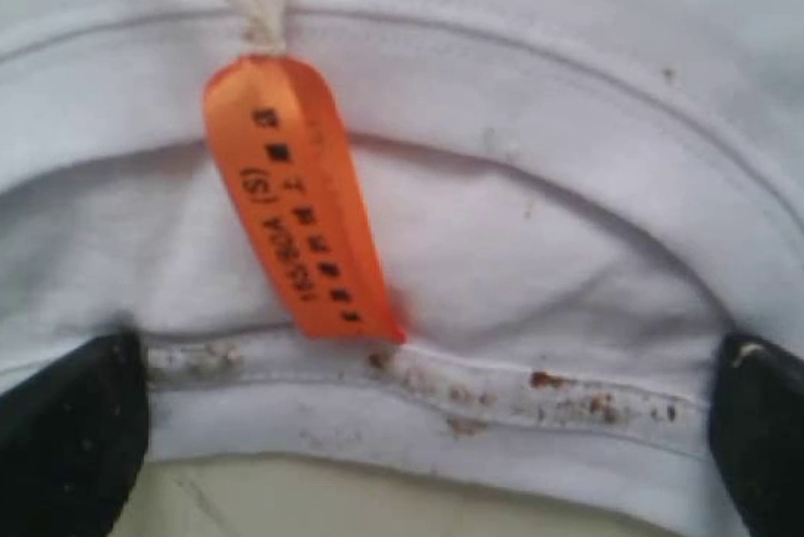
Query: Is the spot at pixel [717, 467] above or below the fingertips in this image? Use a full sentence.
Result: The spot at pixel [717, 467] appears below the fingertips in the image.
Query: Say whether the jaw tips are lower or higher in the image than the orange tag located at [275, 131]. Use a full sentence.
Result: In the image, the jaw tips appear lower than the orange tag located at [275, 131].
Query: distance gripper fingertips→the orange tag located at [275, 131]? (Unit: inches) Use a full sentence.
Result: The separation between the fingertips and the orange tag measures 2.1 in.
